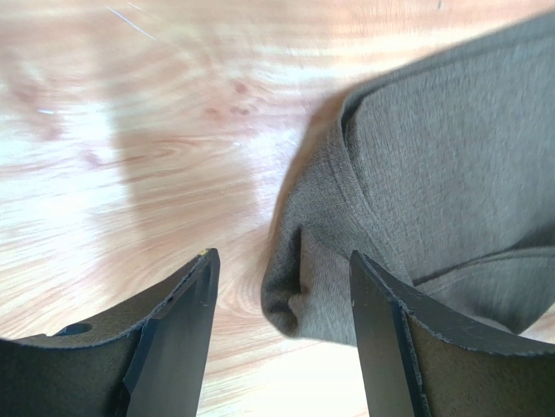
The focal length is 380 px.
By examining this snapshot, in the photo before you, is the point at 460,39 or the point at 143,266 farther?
the point at 460,39

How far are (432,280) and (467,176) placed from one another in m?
0.075

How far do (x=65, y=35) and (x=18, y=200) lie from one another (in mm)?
76

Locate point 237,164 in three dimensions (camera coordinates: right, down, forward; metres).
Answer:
(-0.021, -0.023, 0.197)

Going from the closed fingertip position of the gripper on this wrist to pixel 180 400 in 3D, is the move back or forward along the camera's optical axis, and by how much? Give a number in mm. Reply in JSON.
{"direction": "back", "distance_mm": 54}

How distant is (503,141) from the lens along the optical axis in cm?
24.7

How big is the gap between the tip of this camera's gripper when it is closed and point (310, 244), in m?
0.071

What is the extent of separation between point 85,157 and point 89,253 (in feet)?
0.155

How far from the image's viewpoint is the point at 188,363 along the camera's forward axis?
10.2cm

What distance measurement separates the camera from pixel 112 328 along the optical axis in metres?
0.074

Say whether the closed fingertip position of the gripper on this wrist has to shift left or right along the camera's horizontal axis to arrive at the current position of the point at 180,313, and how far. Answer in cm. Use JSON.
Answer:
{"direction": "left", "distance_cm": 2.7}

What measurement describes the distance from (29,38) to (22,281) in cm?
11.0

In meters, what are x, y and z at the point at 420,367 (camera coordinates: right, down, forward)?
(0.027, 0.030, 0.070)

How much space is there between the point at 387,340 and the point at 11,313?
18.2 centimetres

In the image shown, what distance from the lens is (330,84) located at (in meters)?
0.201

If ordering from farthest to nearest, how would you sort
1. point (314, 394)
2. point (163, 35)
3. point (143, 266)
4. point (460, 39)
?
point (314, 394) → point (460, 39) → point (143, 266) → point (163, 35)

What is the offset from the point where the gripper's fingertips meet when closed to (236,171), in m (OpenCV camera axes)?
(-0.024, -0.040, 0.049)

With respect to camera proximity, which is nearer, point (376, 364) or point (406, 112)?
point (376, 364)

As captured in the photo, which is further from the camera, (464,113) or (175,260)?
(464,113)

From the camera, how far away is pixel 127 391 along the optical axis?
63 mm

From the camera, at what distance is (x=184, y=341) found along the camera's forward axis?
0.098 meters

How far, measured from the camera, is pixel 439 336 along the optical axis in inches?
2.62

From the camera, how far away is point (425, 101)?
0.221m

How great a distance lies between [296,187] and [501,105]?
0.484 feet

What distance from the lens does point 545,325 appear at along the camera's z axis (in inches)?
12.31

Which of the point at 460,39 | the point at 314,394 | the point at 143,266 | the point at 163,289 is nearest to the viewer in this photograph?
the point at 163,289

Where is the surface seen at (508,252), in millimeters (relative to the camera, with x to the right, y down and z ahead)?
(173, 33, 275)
